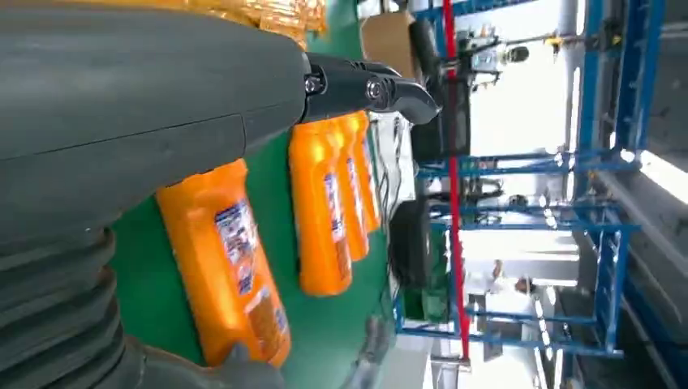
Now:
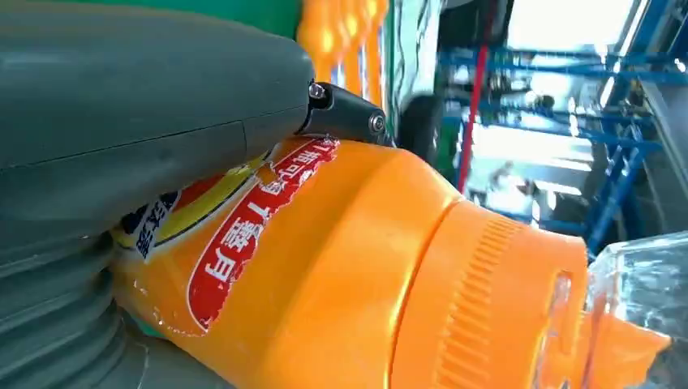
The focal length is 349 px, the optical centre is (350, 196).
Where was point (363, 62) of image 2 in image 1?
[353, 170]
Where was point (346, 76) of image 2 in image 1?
[339, 181]
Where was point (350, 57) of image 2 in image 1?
[341, 165]
